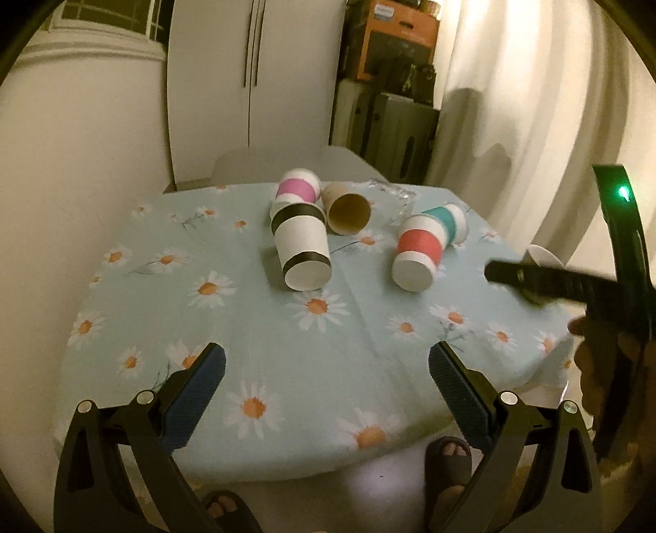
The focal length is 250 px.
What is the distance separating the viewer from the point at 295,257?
0.265 m

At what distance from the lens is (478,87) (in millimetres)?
732

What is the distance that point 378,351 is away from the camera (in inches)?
9.76

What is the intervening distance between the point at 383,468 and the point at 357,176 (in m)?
0.805

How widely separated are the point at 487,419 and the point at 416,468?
2.011ft

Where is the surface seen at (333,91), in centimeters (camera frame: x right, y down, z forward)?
(1.9, -110.5, 124.2)

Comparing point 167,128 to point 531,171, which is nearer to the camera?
point 531,171

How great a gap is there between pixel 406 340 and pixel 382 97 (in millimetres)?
1117

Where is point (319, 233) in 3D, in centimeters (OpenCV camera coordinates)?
(-1.2, -4.7, 29.2)

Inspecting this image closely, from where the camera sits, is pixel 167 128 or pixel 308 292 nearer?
pixel 308 292

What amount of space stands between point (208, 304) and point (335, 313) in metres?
0.146

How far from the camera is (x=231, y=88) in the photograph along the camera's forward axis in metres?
1.067

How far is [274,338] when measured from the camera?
0.806 ft

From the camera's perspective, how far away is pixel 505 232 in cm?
87.6

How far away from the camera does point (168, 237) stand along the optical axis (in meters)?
0.344

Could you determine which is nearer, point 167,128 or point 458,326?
point 458,326

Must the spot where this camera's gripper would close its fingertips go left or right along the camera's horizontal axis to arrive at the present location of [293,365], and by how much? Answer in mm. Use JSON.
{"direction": "left", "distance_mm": 34}

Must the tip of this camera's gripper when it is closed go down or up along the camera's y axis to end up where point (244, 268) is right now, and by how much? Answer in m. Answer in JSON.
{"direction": "up", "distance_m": 0.042}

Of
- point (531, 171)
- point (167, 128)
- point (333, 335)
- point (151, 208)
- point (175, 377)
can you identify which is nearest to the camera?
point (175, 377)

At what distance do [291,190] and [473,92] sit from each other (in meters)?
1.042

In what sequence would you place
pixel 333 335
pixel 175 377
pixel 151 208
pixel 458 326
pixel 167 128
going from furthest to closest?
pixel 167 128 → pixel 151 208 → pixel 458 326 → pixel 333 335 → pixel 175 377

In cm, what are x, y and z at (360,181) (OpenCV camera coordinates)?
(8.7, -26.7, 69.3)

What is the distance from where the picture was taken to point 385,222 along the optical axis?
44.6 cm

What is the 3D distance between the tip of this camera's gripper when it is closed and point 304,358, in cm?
11.5

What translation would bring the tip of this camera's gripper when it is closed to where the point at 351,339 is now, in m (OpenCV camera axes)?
(0.022, 0.032, 0.125)

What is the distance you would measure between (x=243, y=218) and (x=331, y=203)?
15.1 centimetres

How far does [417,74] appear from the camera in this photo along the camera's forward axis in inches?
34.70
